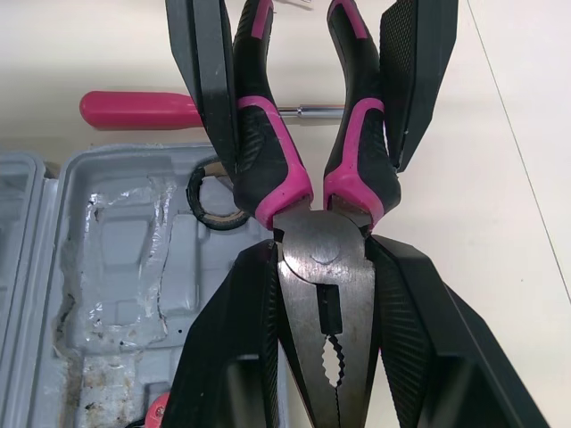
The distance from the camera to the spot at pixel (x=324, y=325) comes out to 76 mm.
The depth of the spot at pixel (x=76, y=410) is 168 mm.
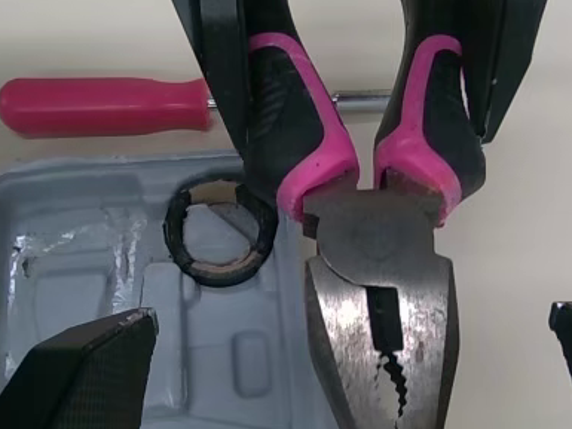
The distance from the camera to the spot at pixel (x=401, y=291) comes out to 100 mm.
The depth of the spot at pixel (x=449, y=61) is 128 mm.
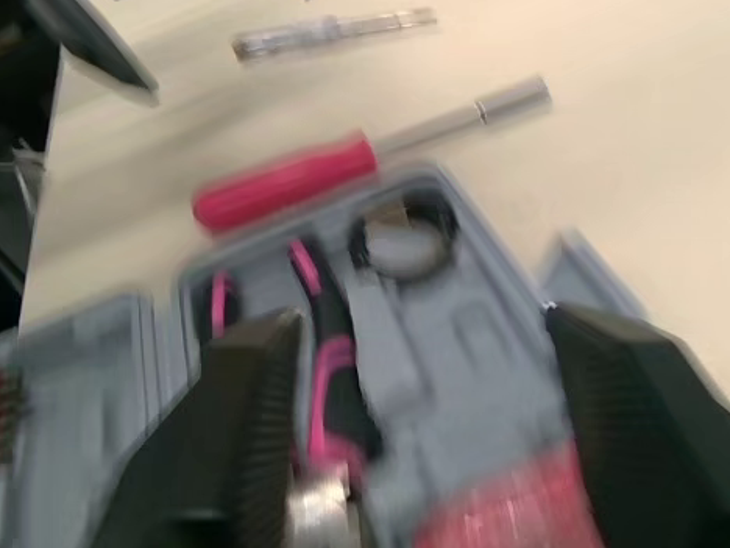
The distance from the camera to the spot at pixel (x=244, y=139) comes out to 356 mm.
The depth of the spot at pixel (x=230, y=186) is 281 mm.
